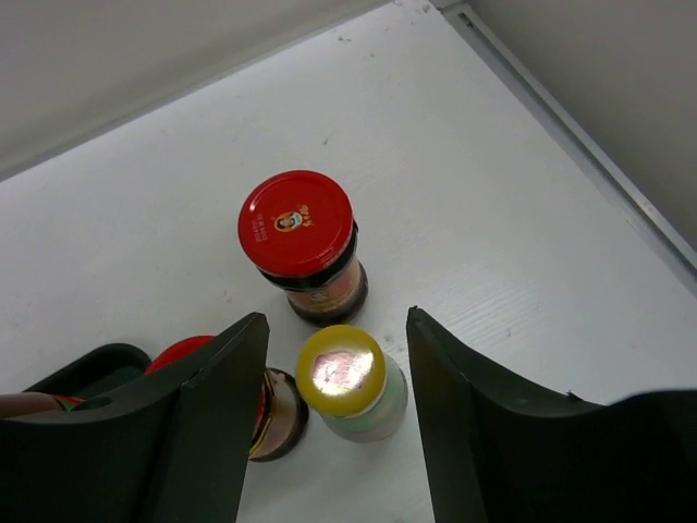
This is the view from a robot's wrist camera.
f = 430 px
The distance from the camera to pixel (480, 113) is 0.420 m.
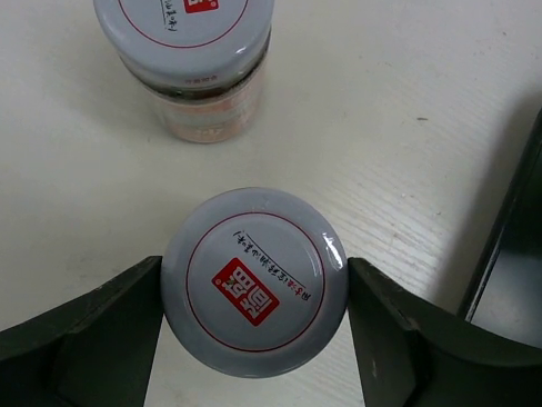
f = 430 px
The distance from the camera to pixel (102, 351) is 0.092 m.
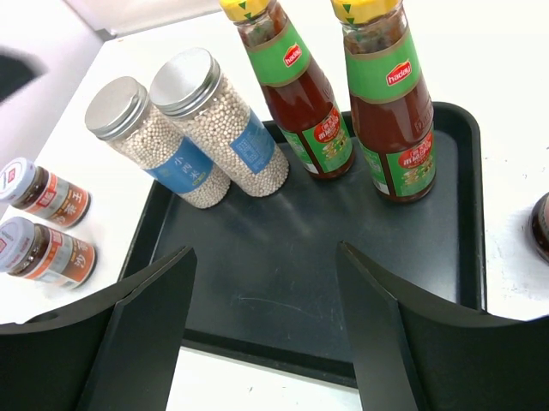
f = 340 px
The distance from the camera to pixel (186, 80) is 0.245 m.
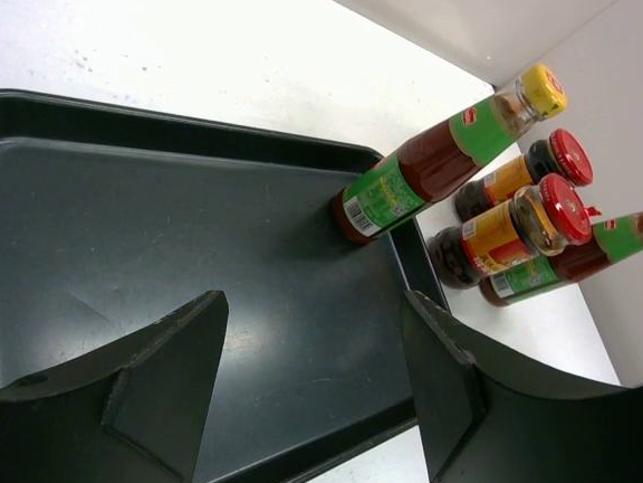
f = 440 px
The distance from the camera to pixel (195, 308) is 0.122 m.
